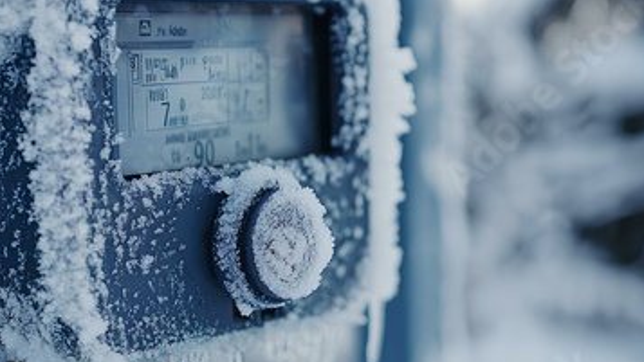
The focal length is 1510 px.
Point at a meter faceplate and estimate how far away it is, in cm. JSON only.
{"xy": [215, 83], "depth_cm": 65.2}
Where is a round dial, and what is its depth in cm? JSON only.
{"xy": [269, 240], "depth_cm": 61.4}
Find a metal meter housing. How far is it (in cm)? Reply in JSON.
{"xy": [217, 146], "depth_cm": 64.8}
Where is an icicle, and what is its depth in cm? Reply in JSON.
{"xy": [374, 334], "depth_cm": 77.6}
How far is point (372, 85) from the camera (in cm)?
70.8
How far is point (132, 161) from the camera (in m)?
0.607
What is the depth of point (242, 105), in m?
0.664
